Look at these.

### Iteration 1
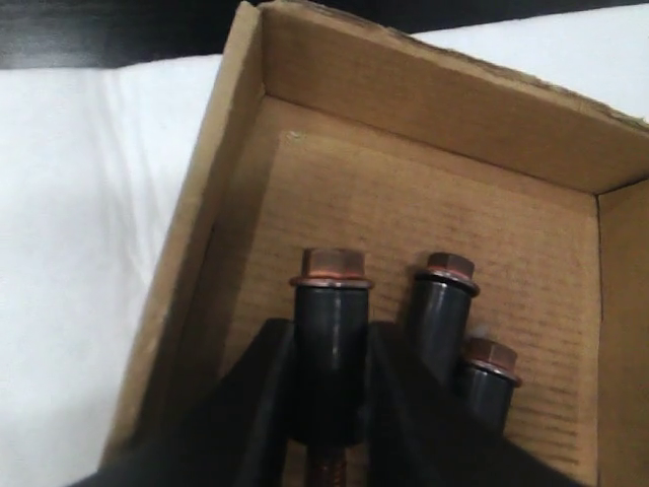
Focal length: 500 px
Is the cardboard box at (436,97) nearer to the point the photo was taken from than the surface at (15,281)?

no

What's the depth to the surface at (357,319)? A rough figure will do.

0.11m

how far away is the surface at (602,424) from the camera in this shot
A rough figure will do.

0.16m

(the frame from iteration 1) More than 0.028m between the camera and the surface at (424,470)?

yes

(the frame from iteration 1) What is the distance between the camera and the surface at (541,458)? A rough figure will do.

0.16m


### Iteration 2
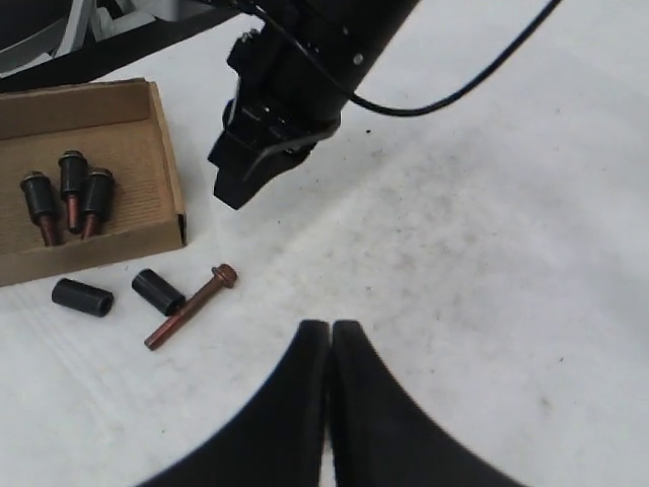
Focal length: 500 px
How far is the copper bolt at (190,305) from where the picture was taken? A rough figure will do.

0.34m

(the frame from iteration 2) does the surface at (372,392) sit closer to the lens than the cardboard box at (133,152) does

yes

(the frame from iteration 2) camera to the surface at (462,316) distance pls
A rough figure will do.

0.36m

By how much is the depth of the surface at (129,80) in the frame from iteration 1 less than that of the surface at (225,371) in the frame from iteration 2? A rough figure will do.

0.16m

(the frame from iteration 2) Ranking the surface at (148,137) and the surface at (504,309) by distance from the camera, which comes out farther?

the surface at (148,137)

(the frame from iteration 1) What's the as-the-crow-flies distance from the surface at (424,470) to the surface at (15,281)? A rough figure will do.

0.13m

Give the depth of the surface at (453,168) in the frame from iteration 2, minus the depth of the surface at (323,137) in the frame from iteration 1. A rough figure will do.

0.27m

